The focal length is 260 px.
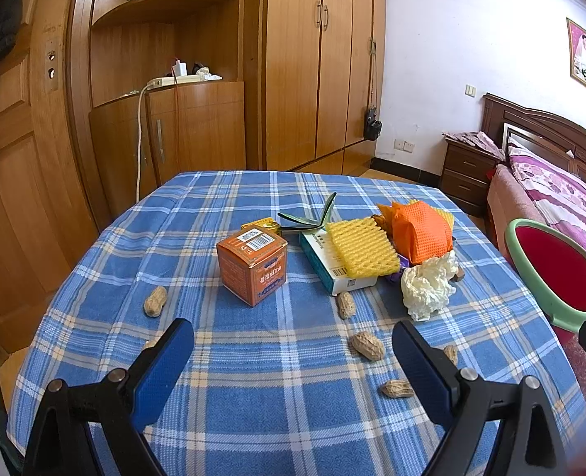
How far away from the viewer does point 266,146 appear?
3.023 ft

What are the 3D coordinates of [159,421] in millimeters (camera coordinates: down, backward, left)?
(121, -120, 90)

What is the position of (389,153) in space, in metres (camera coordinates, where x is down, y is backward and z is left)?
(-0.788, -2.143, -0.881)

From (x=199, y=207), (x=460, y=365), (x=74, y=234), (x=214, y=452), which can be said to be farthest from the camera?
(x=74, y=234)

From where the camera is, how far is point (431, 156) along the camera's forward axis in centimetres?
193.0

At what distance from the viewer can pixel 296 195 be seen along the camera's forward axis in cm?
40.3

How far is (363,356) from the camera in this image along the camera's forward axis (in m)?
0.174

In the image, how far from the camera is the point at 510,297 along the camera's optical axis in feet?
0.710

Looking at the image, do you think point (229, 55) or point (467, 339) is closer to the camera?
point (467, 339)

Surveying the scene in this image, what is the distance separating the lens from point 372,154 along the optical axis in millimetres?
2159

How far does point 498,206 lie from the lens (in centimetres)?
115.0

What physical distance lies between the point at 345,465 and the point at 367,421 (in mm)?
34

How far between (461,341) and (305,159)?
1121 millimetres

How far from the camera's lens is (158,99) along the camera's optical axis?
0.630 meters

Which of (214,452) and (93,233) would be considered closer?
(214,452)

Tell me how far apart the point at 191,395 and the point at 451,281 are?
277 millimetres

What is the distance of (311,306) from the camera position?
217mm

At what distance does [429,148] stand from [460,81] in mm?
696

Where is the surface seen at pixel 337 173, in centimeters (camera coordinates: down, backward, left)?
(-42.3, -160.4, -28.9)

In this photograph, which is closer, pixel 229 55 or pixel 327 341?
pixel 327 341

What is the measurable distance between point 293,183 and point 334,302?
10.87 inches

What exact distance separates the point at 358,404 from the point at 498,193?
1.679 meters

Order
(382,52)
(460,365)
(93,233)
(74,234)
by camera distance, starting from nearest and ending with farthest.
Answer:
(460,365) < (74,234) < (93,233) < (382,52)
